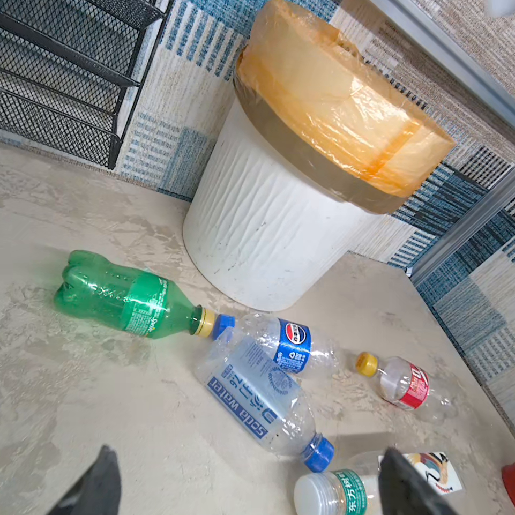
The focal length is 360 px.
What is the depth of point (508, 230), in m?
0.790
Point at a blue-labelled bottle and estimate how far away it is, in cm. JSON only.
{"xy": [289, 341], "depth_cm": 42.6}
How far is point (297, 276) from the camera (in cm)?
47.7
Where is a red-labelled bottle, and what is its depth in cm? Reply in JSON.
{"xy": [406, 386], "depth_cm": 50.0}
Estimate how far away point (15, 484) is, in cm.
25.7
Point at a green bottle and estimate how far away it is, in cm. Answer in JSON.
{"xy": [122, 296], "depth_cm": 34.7}
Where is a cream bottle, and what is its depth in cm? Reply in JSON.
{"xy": [339, 497], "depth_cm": 33.0}
